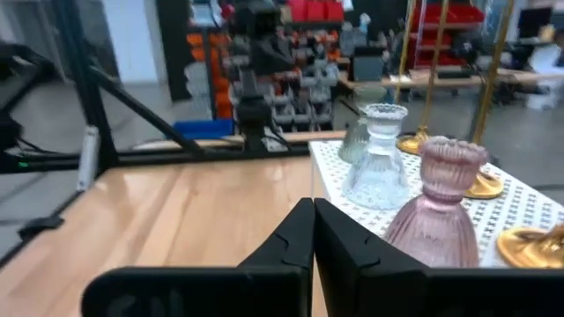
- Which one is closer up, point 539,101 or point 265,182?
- Point 265,182
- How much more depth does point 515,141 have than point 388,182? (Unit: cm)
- 269.0cm
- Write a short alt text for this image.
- A gripper's view of a wooden table with vase-shaped glass pieces and gold-coloured stands on a white perforated surface.
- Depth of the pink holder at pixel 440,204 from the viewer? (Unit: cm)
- 17.9cm
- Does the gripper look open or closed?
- The gripper looks closed, with its dark fingers meeting at the bottom of the view.
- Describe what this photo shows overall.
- A wooden tabletop stretches away from the camera, with a white perforated surface on the right holding several vase-shaped glass pieces and some gold-coloured metal stands. Dark bars run along the left and far side of the table. The background is a blurry indoor space with shelves and stacked items in red, orange and grey.
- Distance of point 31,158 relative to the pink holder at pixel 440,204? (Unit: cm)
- 89.3cm
